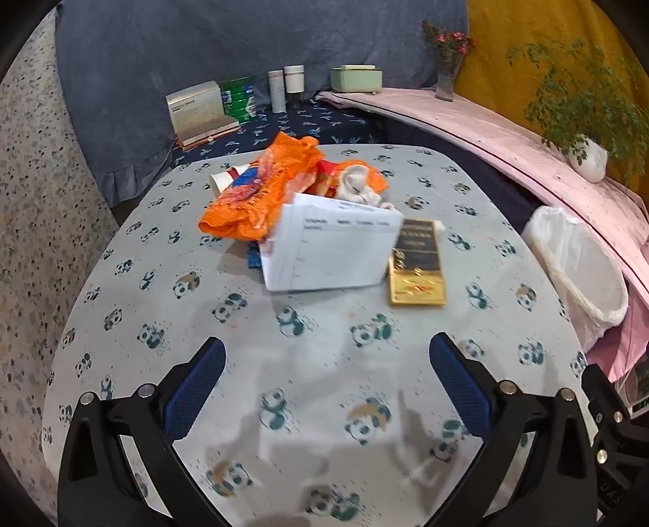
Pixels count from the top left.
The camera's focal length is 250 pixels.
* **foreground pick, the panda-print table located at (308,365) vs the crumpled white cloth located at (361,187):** panda-print table
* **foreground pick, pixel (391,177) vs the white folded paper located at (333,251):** white folded paper located at (333,251)
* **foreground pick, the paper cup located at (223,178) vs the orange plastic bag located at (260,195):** orange plastic bag
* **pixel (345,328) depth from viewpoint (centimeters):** 20.8
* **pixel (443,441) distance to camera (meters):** 0.135
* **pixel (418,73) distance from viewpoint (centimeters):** 95.5
